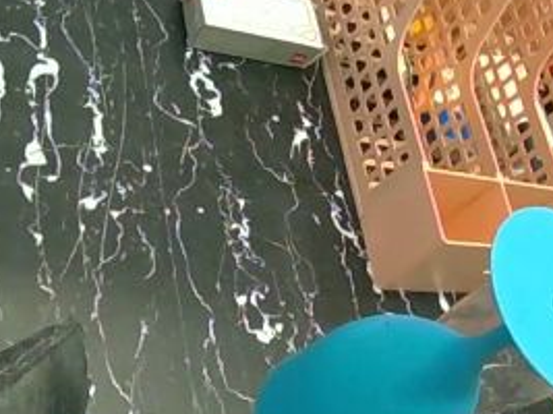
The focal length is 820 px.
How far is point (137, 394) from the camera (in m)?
0.508
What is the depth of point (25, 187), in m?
0.528
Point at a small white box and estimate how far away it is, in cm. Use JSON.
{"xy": [235, 19], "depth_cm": 65.7}
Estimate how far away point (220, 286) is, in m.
0.576
